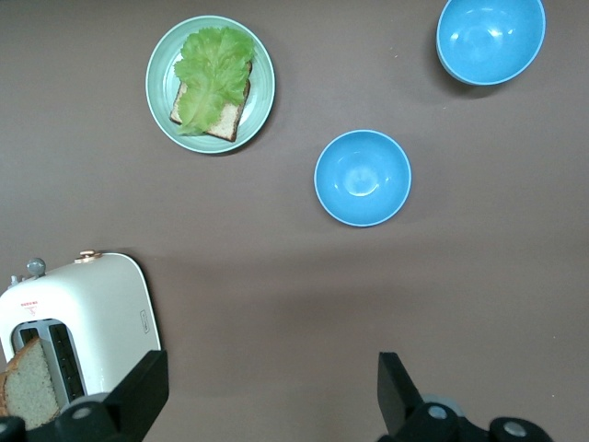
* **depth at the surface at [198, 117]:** 52.9 centimeters
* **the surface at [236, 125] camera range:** 53.7 centimeters
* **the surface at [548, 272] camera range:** 53.8 centimeters
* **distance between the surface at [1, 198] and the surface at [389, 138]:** 65.2 centimeters
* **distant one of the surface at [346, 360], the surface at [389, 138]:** the surface at [346, 360]
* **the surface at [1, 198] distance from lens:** 61.0 centimeters
